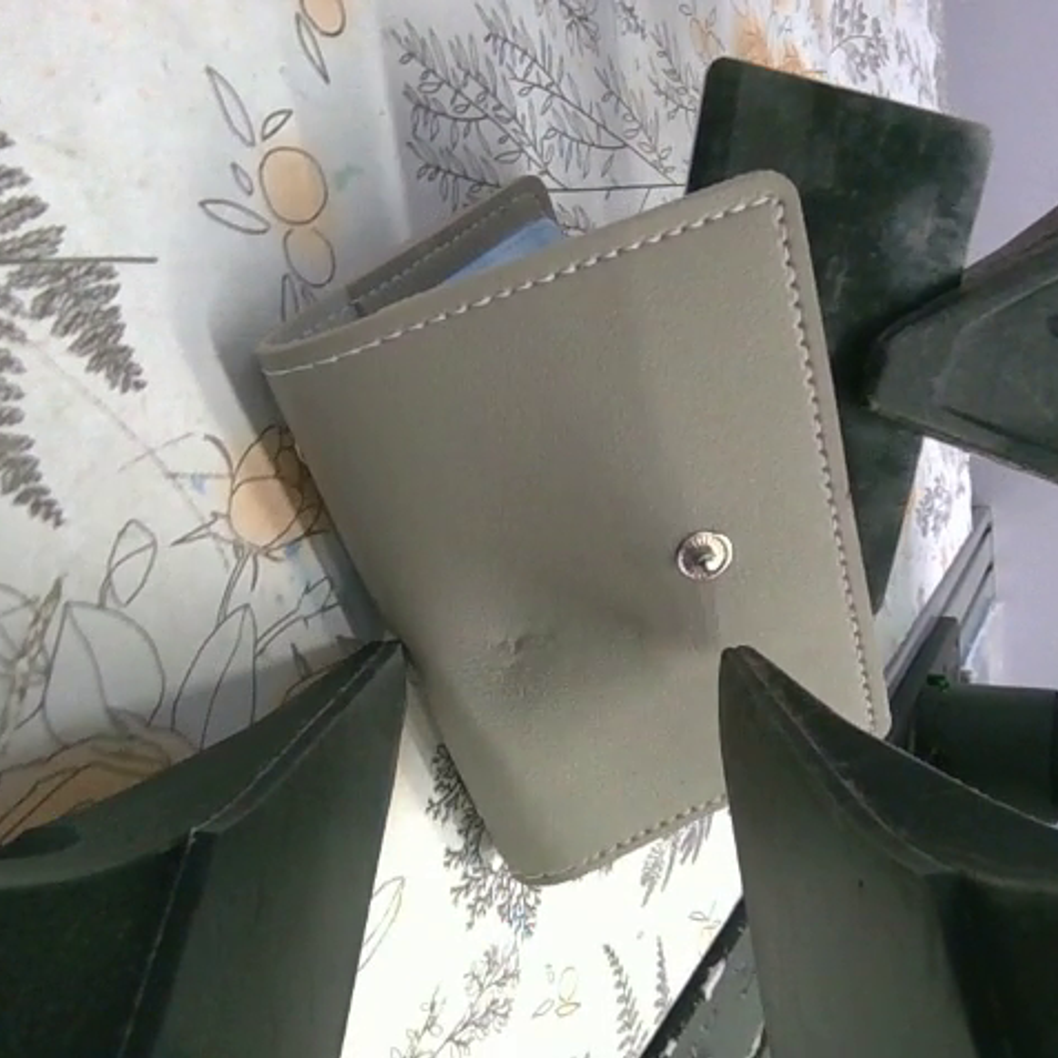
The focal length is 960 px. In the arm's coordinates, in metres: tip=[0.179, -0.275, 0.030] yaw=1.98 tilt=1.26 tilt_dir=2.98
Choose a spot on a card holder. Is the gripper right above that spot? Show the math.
Card holder: pixel (560, 415)
Spot straight below the gripper: (561, 662)
Gap right in the picture ≈ -0.019 m
Gap up in the picture ≈ 0.034 m
Picture right, in the arm's axes = (cos(yaw), sin(yaw)) = (cos(1.98), sin(1.98)) = (-0.398, 0.917)
Picture up, in the arm's axes = (-sin(yaw), cos(yaw)) = (-0.917, -0.398)
Move = gap right * picture right + gap up * picture up = -0.019 * (-0.398, 0.917) + 0.034 * (-0.917, -0.398) = (-0.024, -0.031) m
New position = tip + move = (0.179, -0.275) + (-0.024, -0.031) = (0.155, -0.306) m
Distance to move = sqrt((-0.024)^2 + (-0.031)^2) = 0.039 m
Lined up (within 0.02 m)? 0.039 >= 0.02, so no
